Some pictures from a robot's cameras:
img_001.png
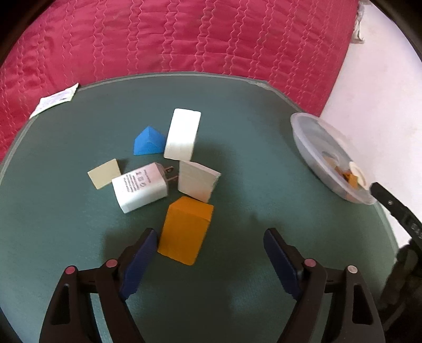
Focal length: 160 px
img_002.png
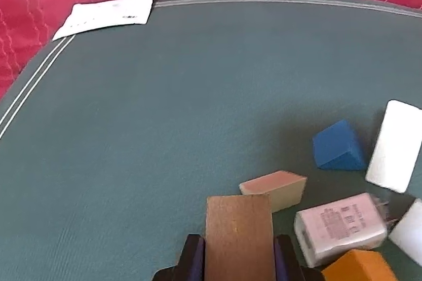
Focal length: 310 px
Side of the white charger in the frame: right.
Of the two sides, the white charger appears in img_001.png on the left.
